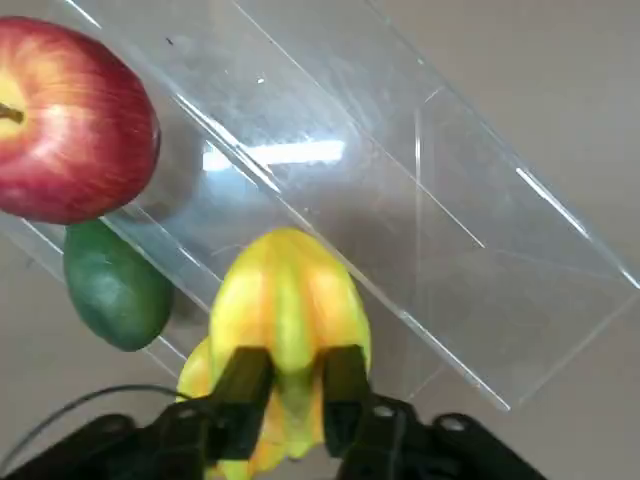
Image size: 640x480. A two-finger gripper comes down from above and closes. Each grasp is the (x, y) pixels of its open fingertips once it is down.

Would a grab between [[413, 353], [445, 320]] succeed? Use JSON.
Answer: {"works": true}

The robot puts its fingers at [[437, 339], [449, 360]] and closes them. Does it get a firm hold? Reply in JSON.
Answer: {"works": false, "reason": "too_narrow"}

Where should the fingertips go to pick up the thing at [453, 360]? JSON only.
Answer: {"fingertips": [[425, 357], [452, 333]]}

